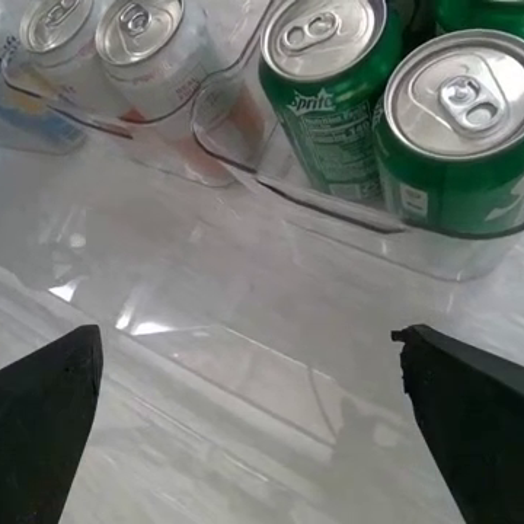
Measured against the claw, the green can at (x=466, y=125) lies right.
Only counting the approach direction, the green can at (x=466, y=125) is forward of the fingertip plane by 0.081 m.
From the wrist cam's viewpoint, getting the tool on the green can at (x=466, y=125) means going up.
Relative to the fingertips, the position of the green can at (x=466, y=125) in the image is higher.
